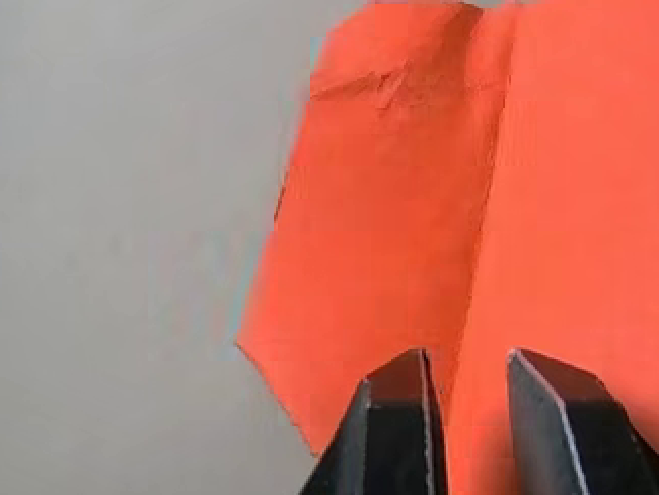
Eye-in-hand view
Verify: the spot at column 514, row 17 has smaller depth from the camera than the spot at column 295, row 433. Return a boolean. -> false
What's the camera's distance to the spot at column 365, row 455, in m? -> 0.070
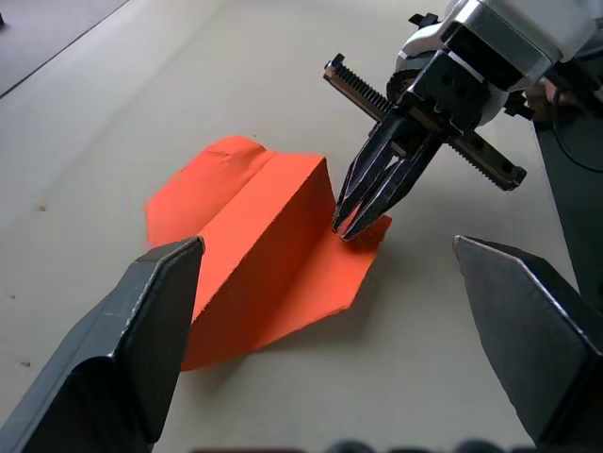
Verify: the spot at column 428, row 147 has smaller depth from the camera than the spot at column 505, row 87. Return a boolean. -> false
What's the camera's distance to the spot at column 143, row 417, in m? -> 0.064
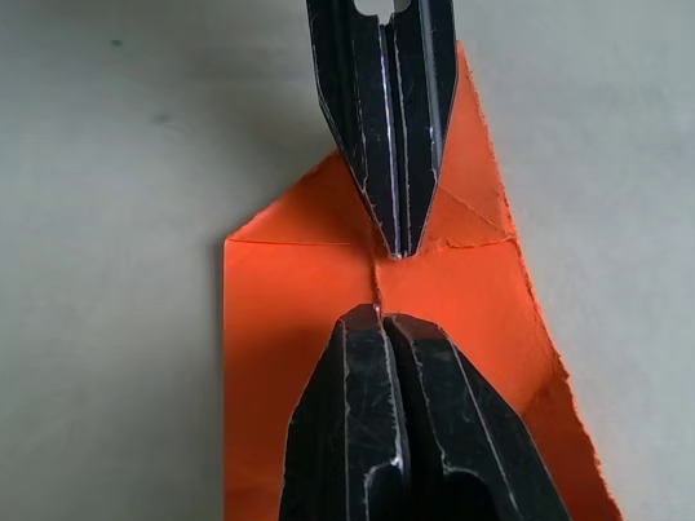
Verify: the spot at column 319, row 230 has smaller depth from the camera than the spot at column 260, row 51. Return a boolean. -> true
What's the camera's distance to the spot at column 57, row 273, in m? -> 0.117
